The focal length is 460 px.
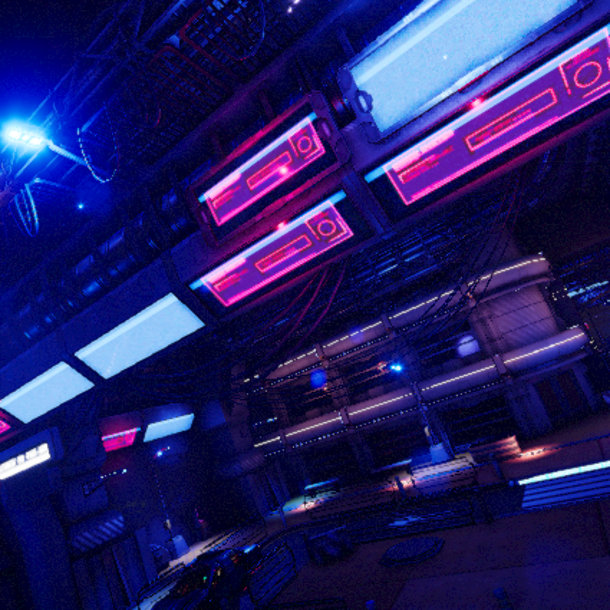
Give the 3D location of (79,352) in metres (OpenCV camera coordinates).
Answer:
(-6.94, 1.47, 13.31)

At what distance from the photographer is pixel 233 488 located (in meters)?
29.4

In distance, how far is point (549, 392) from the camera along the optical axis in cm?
2710

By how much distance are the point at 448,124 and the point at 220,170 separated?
4688mm

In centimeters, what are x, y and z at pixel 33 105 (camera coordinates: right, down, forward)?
(-2808, -2049, 4539)

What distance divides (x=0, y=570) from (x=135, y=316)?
1379 centimetres

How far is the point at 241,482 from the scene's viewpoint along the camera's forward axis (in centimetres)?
2902

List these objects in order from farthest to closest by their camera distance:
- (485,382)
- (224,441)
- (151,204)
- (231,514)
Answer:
(224,441) > (231,514) > (485,382) > (151,204)

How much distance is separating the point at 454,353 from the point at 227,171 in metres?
22.1

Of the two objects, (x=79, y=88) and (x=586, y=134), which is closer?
(x=79, y=88)

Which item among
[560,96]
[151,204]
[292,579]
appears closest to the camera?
[560,96]

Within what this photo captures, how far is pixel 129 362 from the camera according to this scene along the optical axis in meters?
13.4

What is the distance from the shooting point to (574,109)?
8.57 metres

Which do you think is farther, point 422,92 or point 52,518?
point 52,518

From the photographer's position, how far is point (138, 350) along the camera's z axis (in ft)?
42.9

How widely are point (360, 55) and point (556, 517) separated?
13.8m

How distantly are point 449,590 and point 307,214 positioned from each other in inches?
394

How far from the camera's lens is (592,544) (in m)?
12.0

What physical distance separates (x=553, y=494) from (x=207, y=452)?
22254 millimetres

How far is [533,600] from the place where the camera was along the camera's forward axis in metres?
10.2

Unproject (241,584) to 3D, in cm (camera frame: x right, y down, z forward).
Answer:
(-239, 1038, 1636)

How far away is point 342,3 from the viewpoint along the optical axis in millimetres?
9380

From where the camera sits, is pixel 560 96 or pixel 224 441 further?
pixel 224 441
